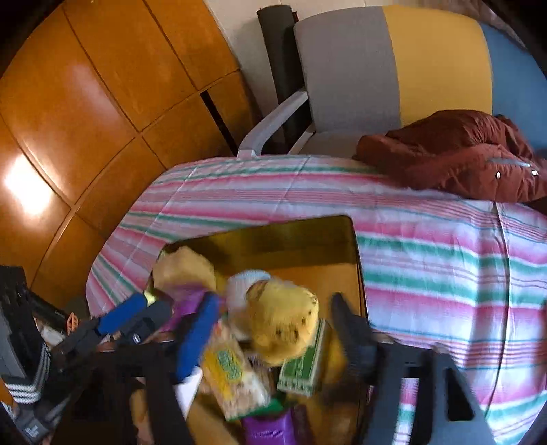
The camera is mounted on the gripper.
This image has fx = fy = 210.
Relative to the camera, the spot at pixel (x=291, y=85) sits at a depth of 30.0 in.
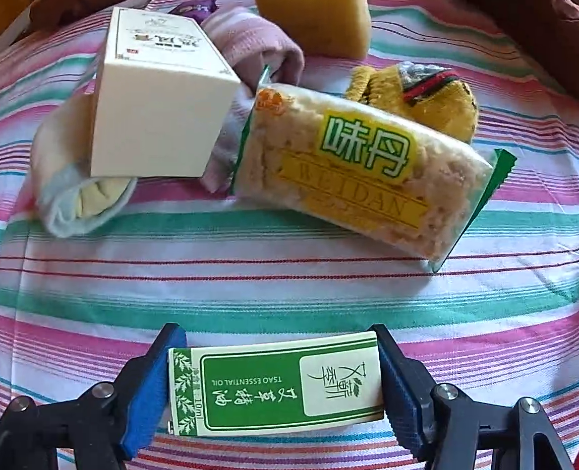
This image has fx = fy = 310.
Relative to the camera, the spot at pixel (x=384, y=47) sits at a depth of 7.3 in.
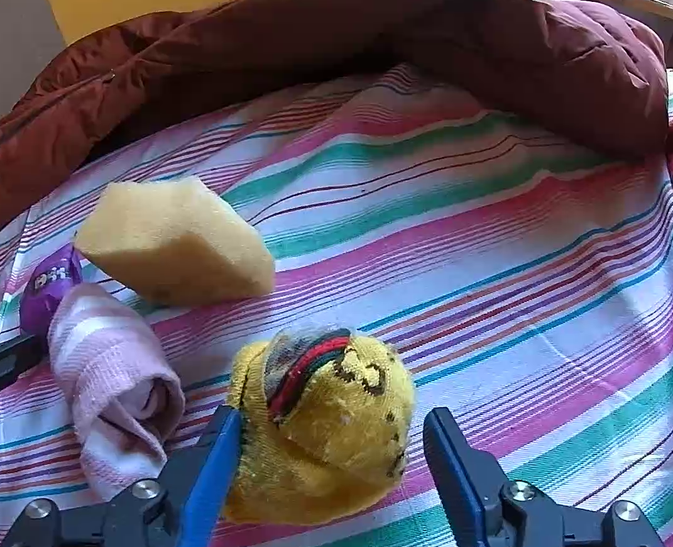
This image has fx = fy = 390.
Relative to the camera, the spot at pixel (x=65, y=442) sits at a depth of 5.5 in.
